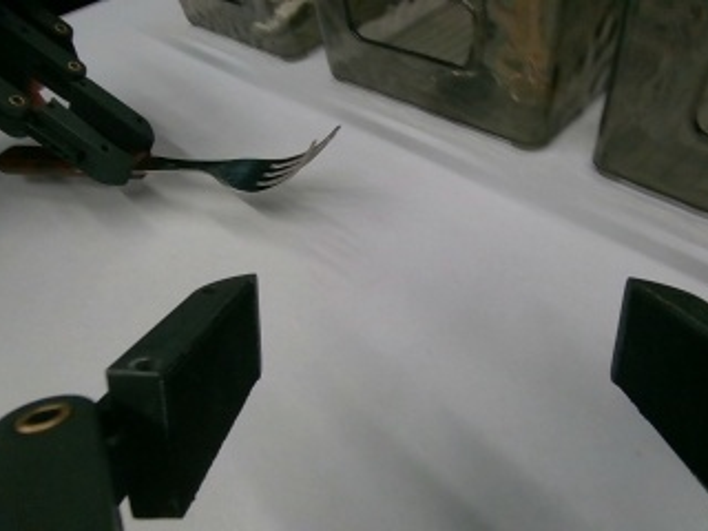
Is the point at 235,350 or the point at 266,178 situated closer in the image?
the point at 235,350

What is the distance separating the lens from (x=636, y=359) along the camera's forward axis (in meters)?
0.087

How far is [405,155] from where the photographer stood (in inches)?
9.15

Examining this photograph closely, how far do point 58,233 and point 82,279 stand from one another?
0.148 feet

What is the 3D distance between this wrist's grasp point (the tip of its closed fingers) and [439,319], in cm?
6.0

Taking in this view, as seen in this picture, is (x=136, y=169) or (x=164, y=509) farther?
(x=136, y=169)

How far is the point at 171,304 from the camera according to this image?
0.658ft

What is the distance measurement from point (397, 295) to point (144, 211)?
0.471ft

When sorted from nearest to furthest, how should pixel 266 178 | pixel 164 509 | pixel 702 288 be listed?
1. pixel 164 509
2. pixel 702 288
3. pixel 266 178

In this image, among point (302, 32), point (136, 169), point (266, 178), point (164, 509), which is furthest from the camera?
point (302, 32)

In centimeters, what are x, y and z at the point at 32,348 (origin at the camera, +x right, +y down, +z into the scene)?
(-12.8, 3.3, 20.2)

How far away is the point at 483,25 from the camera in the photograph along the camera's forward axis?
0.193m

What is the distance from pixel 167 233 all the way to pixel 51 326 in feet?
0.198

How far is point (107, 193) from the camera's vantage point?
265 millimetres

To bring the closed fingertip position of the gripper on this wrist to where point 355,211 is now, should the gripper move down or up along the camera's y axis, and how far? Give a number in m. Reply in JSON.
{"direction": "up", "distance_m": 0.031}

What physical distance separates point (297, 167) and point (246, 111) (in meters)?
0.099

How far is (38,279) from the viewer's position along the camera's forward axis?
230 mm

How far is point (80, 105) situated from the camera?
237 millimetres

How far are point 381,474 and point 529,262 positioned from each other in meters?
0.093

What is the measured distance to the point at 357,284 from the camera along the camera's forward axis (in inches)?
7.32

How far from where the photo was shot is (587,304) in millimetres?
159

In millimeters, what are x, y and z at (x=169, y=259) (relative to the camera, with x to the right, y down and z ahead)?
(-81, -2, 219)

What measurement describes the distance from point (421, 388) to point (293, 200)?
0.375 ft

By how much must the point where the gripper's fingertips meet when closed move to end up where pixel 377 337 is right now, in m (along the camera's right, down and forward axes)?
(-0.009, 0.019, 0.057)

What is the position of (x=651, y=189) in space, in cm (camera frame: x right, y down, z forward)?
(11.9, -3.1, 18.4)

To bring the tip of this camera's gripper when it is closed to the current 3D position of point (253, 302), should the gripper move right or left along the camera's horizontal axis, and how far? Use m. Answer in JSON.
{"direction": "left", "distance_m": 0.036}

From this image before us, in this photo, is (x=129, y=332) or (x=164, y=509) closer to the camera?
(x=164, y=509)
